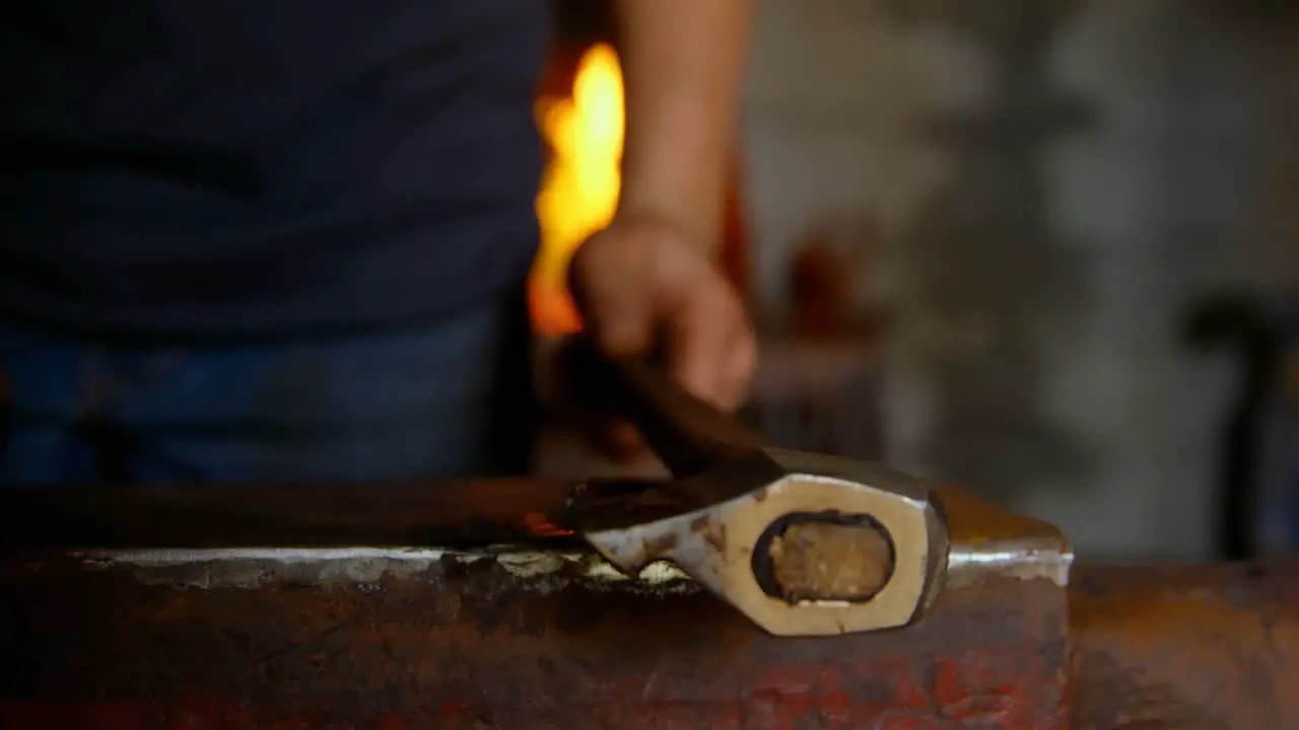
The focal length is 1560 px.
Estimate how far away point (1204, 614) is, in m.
0.475
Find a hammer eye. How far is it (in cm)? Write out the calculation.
Location: (824, 558)
Edges: (752, 560), (894, 555)
Apparent size = √((894 − 752)² + (560 − 555)²) = 142 px
Actual size ≈ 3.4 cm
Distance from the camera = focal length × actual size / apparent size = 1560 × 3.4 / 142 = 37.4 cm
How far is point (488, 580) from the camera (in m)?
0.418
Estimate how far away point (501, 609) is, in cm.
41.8
